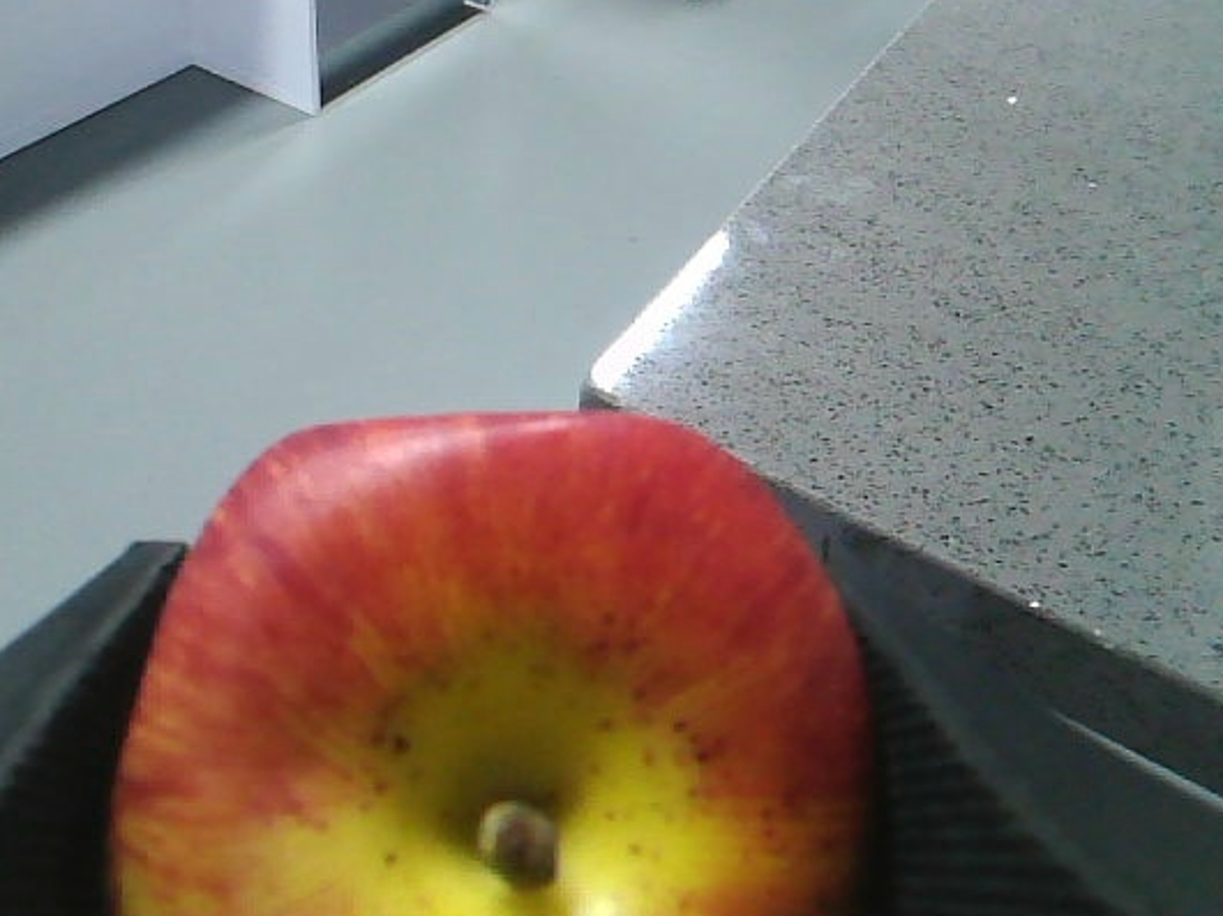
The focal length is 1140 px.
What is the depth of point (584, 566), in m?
0.067
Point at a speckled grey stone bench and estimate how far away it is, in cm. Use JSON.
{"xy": [1007, 238], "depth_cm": 51.4}
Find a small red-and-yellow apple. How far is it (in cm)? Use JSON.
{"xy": [499, 587], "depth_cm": 6.1}
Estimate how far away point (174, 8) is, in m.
2.211
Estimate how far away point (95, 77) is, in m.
2.113
